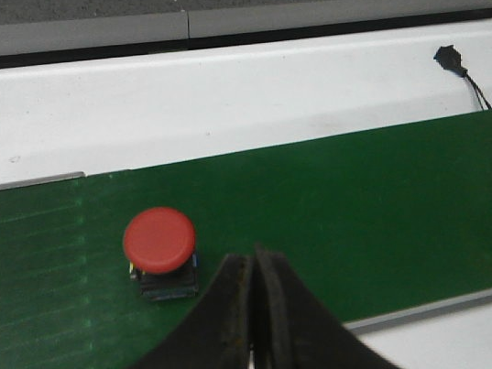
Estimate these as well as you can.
Query: 1 in: is the red button at (x=159, y=236) wider than that?
Result: Yep
Query: What distance separates the red button at (x=159, y=236) from the camera? A rough figure will do. Answer in a sentence.
Result: I'd estimate 10 in.
